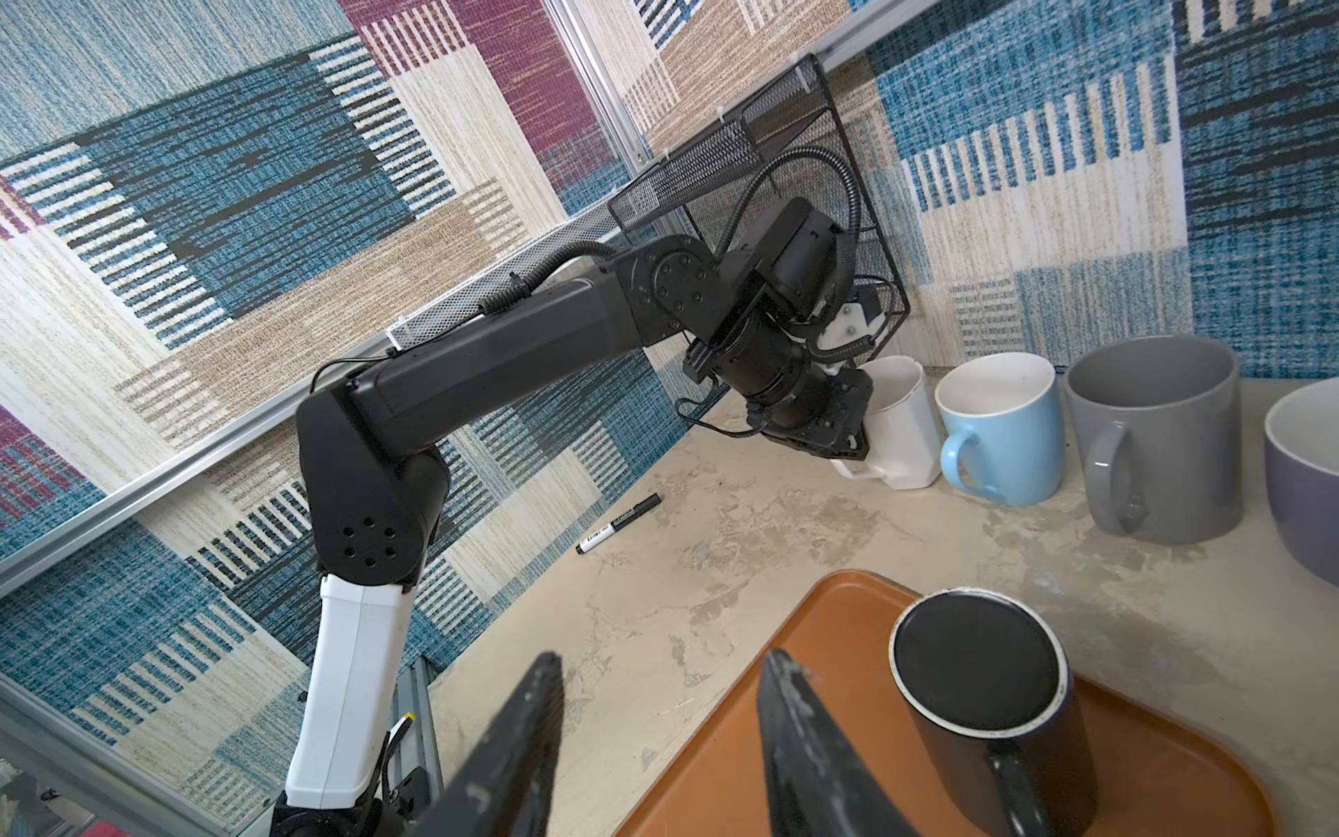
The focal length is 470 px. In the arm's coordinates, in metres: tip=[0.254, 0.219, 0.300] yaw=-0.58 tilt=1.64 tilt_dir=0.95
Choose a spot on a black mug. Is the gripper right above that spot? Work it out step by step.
Black mug: pixel (985, 695)
Where the gripper would land: below the image
Error right in the image ≈ 0.081 m
Error up in the image ≈ 0.093 m
Image right, in the arm's axes = (cos(yaw), sin(yaw)) = (cos(-0.58), sin(-0.58)) = (0.836, -0.548)
Image up, in the arm's axes = (-sin(yaw), cos(yaw)) = (0.548, 0.836)
Move = error right × image right + error up × image up = 0.081 × (0.836, -0.548) + 0.093 × (0.548, 0.836) = (0.119, 0.033) m
Target = tip + move = (0.254, 0.219) + (0.119, 0.033) = (0.373, 0.252) m
Distance to move = √(0.119² + 0.033²) = 0.123 m
Lined up (within 0.02 m)? 0.123 ≥ 0.02, so no
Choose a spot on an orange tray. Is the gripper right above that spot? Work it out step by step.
Orange tray: pixel (835, 632)
Where the gripper would land: below the image
Error right in the image ≈ 0.022 m
Error up in the image ≈ 0.235 m
Image right, in the arm's axes = (cos(yaw), sin(yaw)) = (cos(-0.58), sin(-0.58)) = (0.836, -0.548)
Image up, in the arm's axes = (-sin(yaw), cos(yaw)) = (0.548, 0.836)
Move = error right × image right + error up × image up = 0.022 × (0.836, -0.548) + 0.235 × (0.548, 0.836) = (0.147, 0.184) m
Target = tip + move = (0.254, 0.219) + (0.147, 0.184) = (0.401, 0.403) m
Distance to move = √(0.147² + 0.184²) = 0.236 m
Lined up (within 0.02 m)? 0.236 ≥ 0.02, so no
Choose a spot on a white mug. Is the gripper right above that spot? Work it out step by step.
White mug: pixel (902, 428)
Where the gripper would land: below the image
Error right in the image ≈ 0.155 m
Error up in the image ≈ 0.332 m
Image right, in the arm's axes = (cos(yaw), sin(yaw)) = (cos(-0.58), sin(-0.58)) = (0.836, -0.548)
Image up, in the arm's axes = (-sin(yaw), cos(yaw)) = (0.548, 0.836)
Move = error right × image right + error up × image up = 0.155 × (0.836, -0.548) + 0.332 × (0.548, 0.836) = (0.312, 0.193) m
Target = tip + move = (0.254, 0.219) + (0.312, 0.193) = (0.566, 0.412) m
Distance to move = √(0.312² + 0.193²) = 0.367 m
Lined up (within 0.02 m)? 0.367 ≥ 0.02, so no
